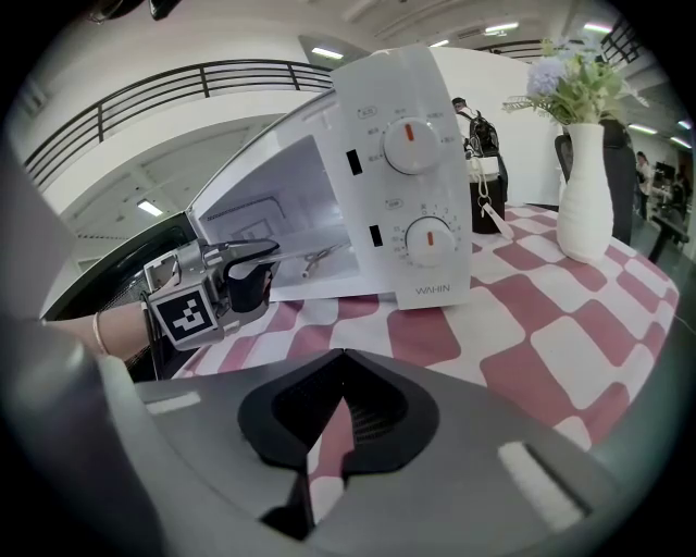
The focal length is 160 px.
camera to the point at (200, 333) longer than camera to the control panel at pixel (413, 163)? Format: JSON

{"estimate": true}

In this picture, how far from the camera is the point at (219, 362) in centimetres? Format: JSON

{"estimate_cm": 21.8}

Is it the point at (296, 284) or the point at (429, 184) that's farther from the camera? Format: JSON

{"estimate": "point at (296, 284)"}

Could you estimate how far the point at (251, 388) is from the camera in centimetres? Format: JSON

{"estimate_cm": 5.7}

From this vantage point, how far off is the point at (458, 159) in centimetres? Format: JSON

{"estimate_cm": 9.1}

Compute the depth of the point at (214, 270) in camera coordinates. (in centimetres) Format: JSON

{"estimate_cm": 15.5}

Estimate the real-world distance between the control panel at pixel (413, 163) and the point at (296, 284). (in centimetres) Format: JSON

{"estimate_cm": 24.7}

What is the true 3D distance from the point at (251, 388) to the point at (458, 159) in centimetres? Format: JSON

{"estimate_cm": 18.3}

